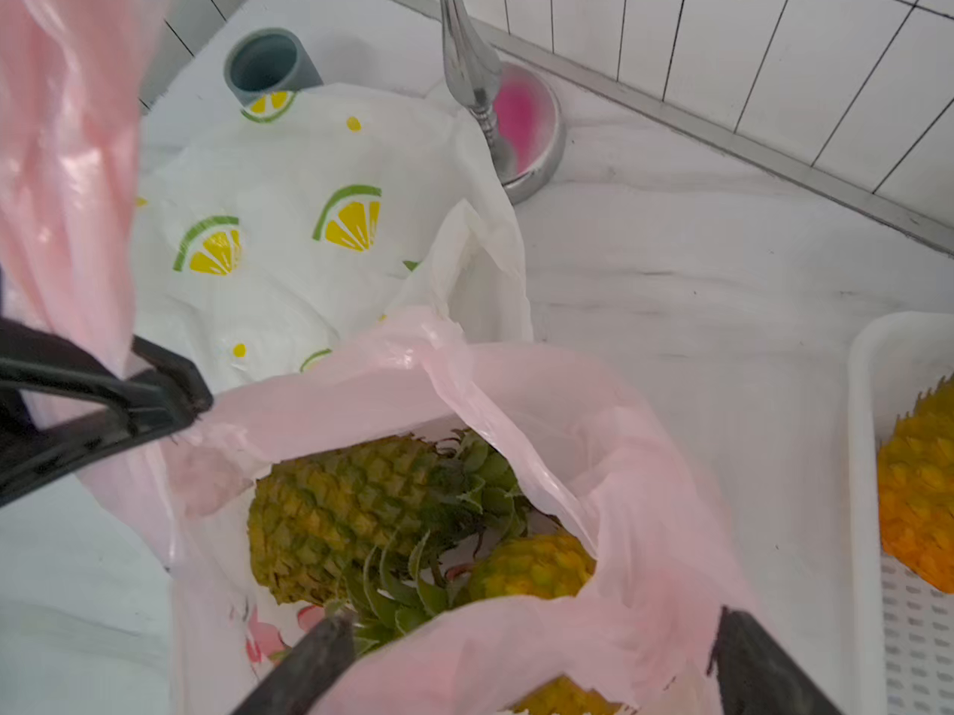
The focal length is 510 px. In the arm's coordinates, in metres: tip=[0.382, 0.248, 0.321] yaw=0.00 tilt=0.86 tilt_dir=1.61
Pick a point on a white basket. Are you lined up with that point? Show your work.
White basket: at (867, 531)
Where the gripper would land, going straight down: (554, 597)
Gap right in the image: about 0.180 m
Gap up in the image: about 0.035 m
Image right, in the arm's axes = (cos(yaw), sin(yaw)) = (cos(0.00), sin(0.00)) = (1.000, 0.000)
Image up, in the arm's axes = (-sin(yaw), cos(yaw)) = (0.000, 1.000)
Move = gap right * image right + gap up * image up = 0.180 * (1.000, 0.000) + 0.035 * (0.000, 1.000) = (0.180, 0.035) m
Goal = tip + move = (0.382, 0.248) + (0.180, 0.035) = (0.562, 0.283) m
Length of the move = sqrt(0.180^2 + 0.035^2) = 0.183 m
Lined up (within 0.02 m)? 0.183 >= 0.02, so no
